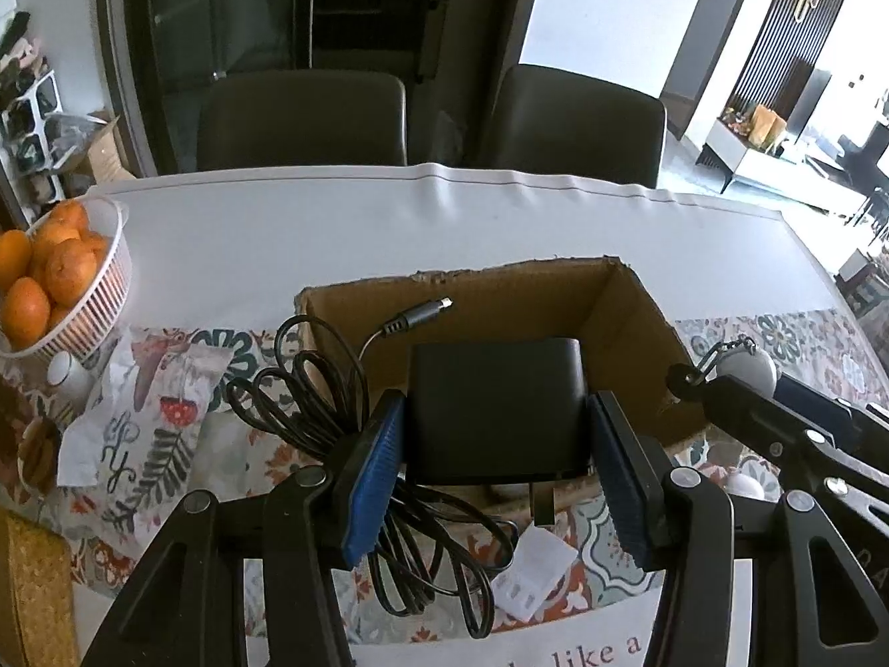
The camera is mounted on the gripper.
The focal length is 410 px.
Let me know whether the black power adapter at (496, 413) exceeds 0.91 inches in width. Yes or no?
yes
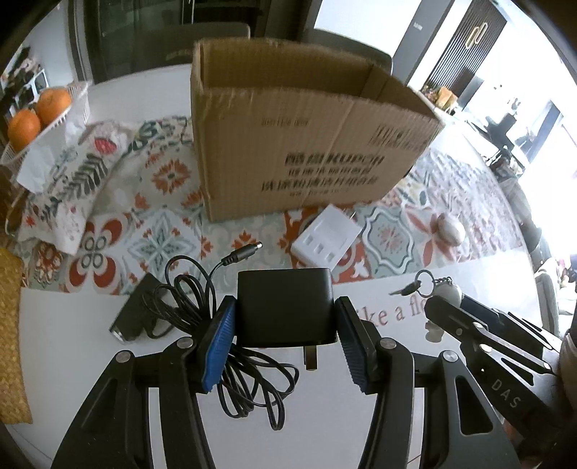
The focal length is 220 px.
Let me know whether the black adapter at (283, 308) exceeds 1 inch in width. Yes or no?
yes
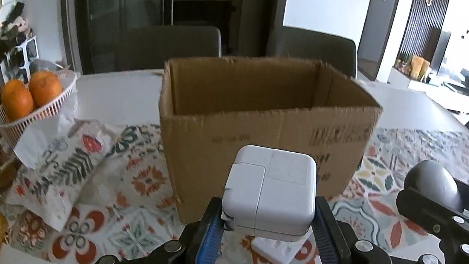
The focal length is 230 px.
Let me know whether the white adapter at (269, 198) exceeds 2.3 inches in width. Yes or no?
no
